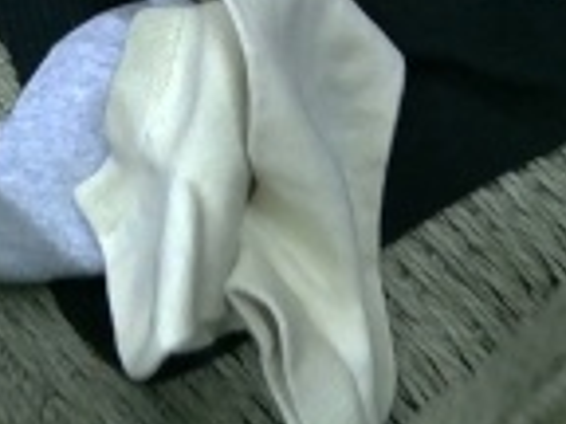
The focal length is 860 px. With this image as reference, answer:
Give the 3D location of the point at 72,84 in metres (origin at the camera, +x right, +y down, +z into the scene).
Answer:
(-0.061, -0.037, 0.245)

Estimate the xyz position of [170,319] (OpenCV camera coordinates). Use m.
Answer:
(-0.025, 0.024, 0.194)

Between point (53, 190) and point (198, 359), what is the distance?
0.07 meters

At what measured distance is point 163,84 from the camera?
0.21 metres

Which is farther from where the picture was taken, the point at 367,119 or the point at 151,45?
the point at 367,119

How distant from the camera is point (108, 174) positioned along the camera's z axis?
0.24m

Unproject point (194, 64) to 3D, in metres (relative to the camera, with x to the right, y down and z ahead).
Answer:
(-0.022, -0.037, 0.212)

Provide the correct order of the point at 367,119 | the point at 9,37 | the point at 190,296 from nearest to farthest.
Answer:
the point at 190,296, the point at 367,119, the point at 9,37

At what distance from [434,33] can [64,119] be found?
0.11m

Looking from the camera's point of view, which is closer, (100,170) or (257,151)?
(257,151)

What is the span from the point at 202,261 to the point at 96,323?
76 mm

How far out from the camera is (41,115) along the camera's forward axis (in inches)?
9.71

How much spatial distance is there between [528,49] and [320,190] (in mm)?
85

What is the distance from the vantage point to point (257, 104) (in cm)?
21.2

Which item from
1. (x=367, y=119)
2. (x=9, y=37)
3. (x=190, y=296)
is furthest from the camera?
(x=9, y=37)

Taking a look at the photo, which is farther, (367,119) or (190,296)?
(367,119)

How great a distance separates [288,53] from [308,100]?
0.02 metres

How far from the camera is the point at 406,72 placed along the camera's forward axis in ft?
0.86

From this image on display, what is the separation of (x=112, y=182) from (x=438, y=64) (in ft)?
0.34

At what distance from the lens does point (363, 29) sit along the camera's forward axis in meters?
0.24

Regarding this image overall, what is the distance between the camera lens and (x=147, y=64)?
21.9 centimetres

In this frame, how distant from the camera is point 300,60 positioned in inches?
8.89

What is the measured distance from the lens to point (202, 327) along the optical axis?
0.674ft
